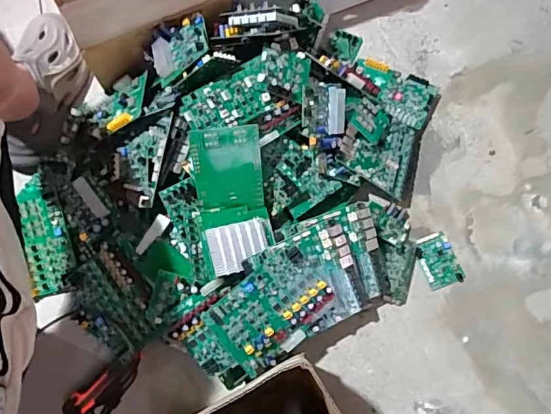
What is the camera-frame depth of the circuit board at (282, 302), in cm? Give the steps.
Opposite edges: (213, 359), (347, 274)
Real size across the view: about 22.9 cm
Size in pixels = sqrt((347 - 213)^2 + (359 - 274)^2) = 159 px
Focal length: about 480 px
Depth = focal length * real size / size in pixels = 480 * 22.9 / 159 = 69.1 cm
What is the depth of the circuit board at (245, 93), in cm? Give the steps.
Opposite edges: (180, 112), (310, 63)
Real size across the view: about 20.8 cm
Size in pixels = sqrt((310 - 180)^2 + (112 - 63)^2) = 139 px
Depth = focal length * real size / size in pixels = 480 * 20.8 / 139 = 71.8 cm
